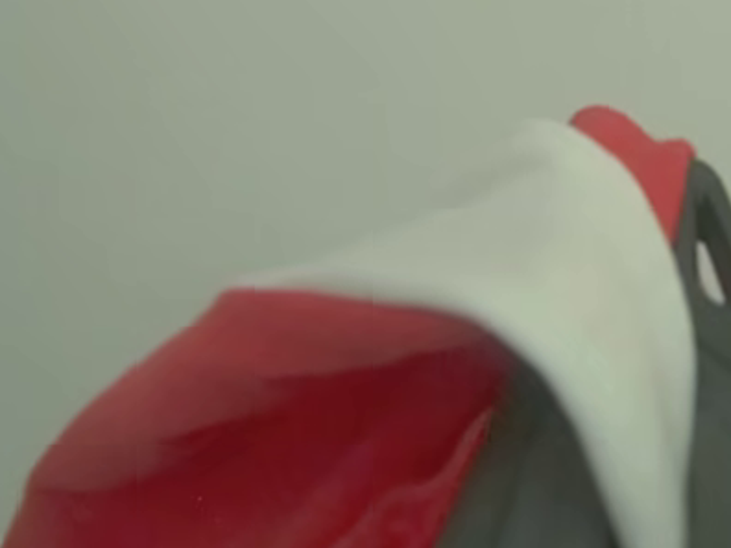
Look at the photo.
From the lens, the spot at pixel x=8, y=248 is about 51.3 cm away.
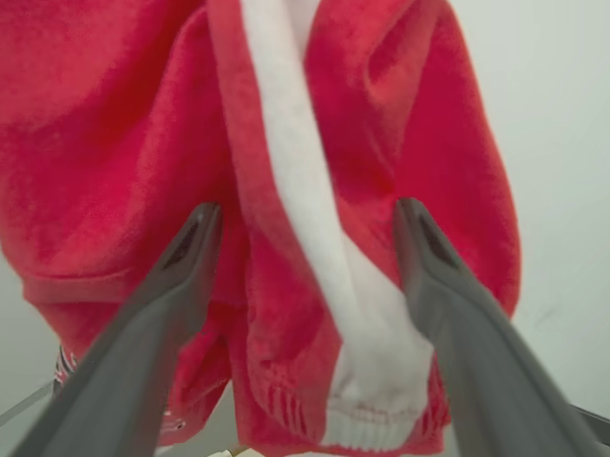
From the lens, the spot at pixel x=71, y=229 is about 10.5 cm away.
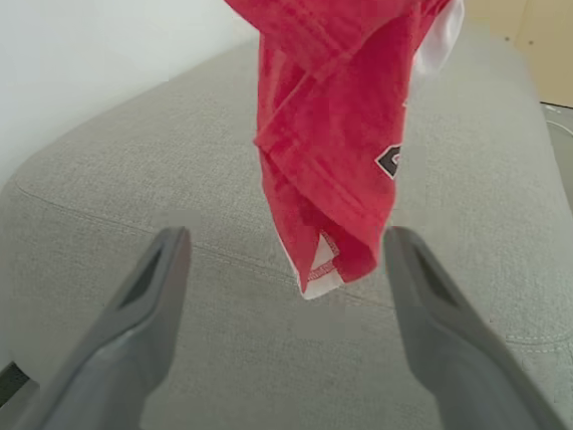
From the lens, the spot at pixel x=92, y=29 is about 56.4 cm away.
